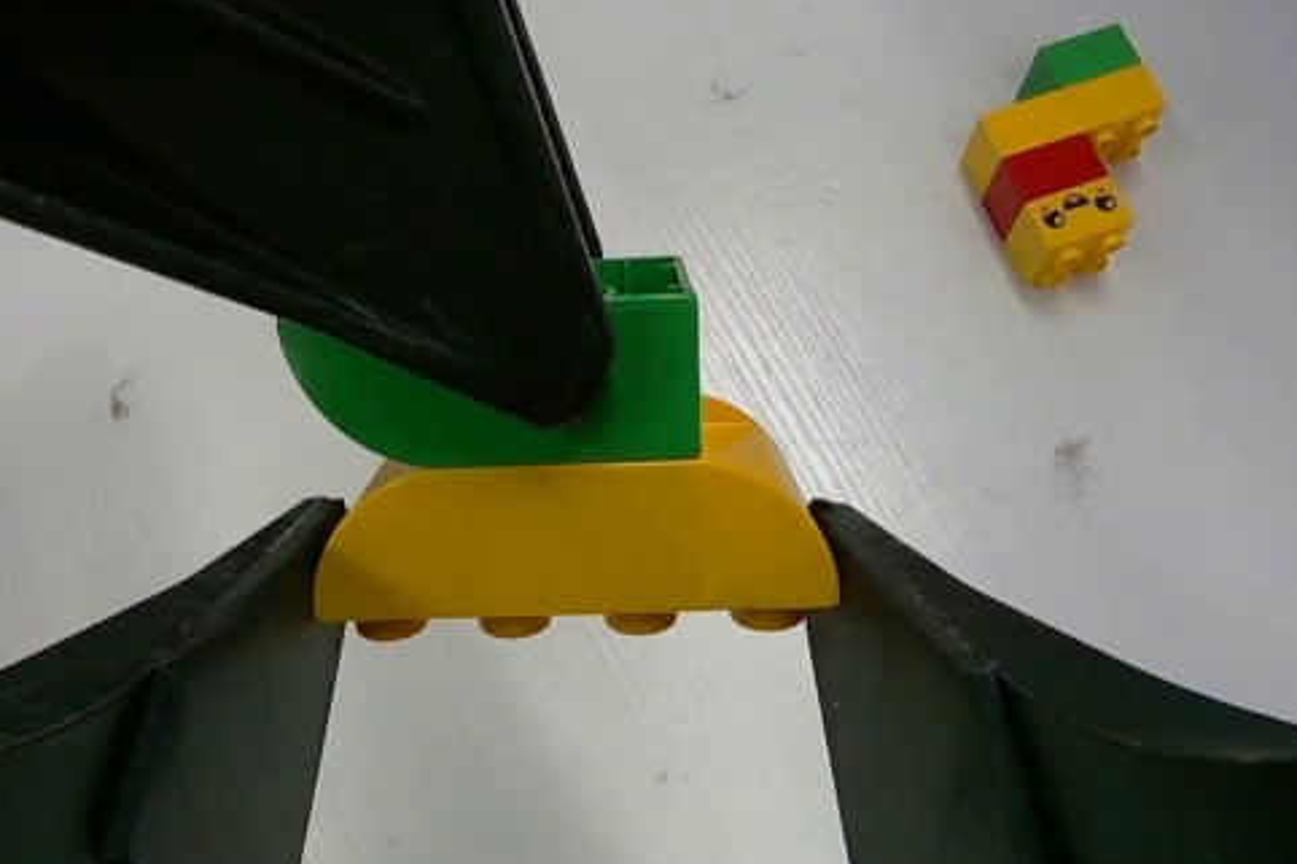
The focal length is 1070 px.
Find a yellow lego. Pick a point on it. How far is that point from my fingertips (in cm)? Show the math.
Where the fingertips would meet: at (572, 524), depth ≈ 14.9 cm
Yellow lego: at (644, 542), depth ≈ 12.3 cm
Forward = object depth − fingertip depth = 12.3 − 14.9 = -2.6 cm
Right of the fingertips ≈ 0.8 cm
Down from the fingertips ≈ -0.1 cm
Distance = √(forward² + right² + down²) = √((-2.6)² + 0.8² + (-0.1)²) = 2.7 cm
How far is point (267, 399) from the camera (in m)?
0.408
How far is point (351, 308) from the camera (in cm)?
10.6
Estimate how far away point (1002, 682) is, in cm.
8.1
